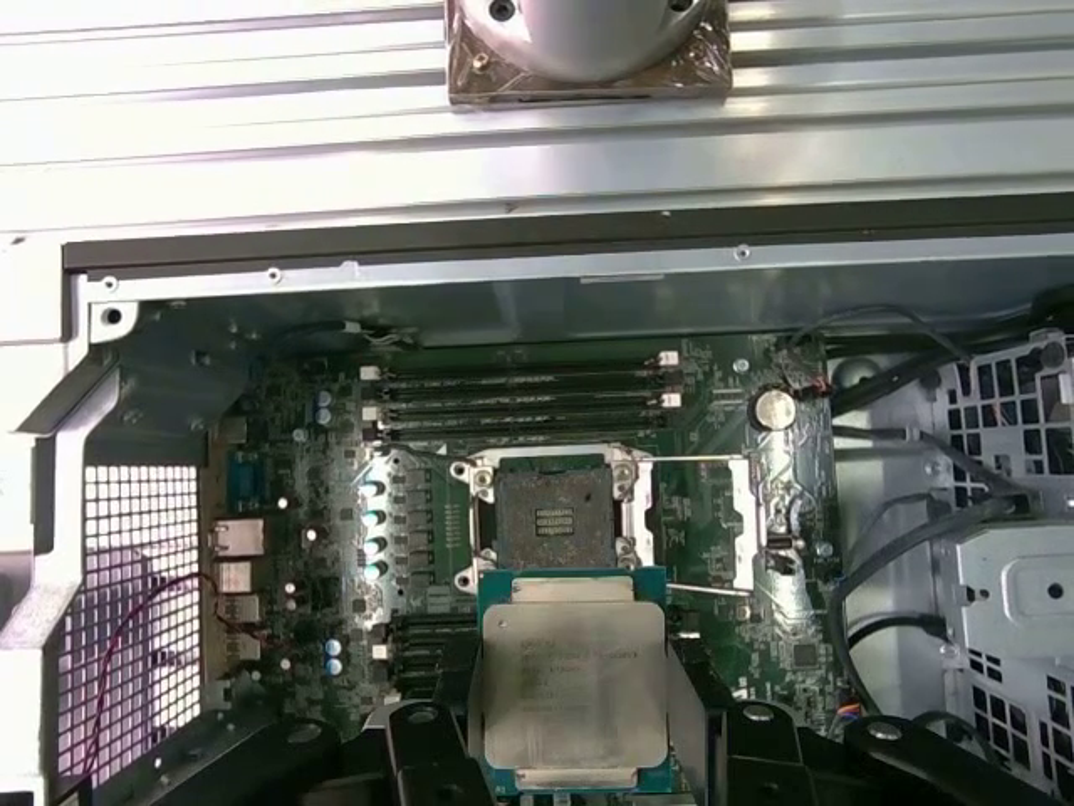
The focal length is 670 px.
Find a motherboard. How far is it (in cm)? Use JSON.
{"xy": [390, 474], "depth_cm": 33.9}
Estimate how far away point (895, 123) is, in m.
0.363
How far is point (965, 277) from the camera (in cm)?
25.8
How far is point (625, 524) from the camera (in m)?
0.329
